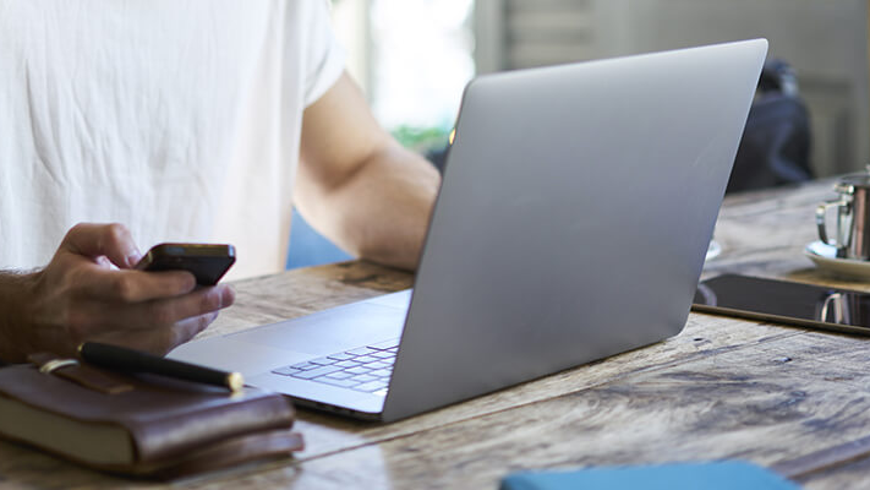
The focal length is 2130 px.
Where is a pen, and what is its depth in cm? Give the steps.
Pixel: (154, 365)
Edge pixels: (78, 349), (244, 382)
Size in the image = √((244 − 78)² + (382 − 349)²) = 169 px
Real size ≈ 11.2 cm
Distance from the camera = focal length × real size ÷ size in the image = 2130 × 11.2 ÷ 169 = 141.2 cm
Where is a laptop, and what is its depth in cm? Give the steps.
Pixel: (530, 239)
Edge pixels: (296, 402), (764, 58)
Size in the image = √((764 − 296)² + (402 − 58)²) = 581 px
Real size ≈ 40.5 cm
Distance from the camera = focal length × real size ÷ size in the image = 2130 × 40.5 ÷ 581 = 148.5 cm
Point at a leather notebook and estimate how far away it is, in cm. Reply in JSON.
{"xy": [130, 418], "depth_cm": 131.7}
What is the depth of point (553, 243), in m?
1.475
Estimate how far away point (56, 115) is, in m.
2.076
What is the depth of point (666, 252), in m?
1.597
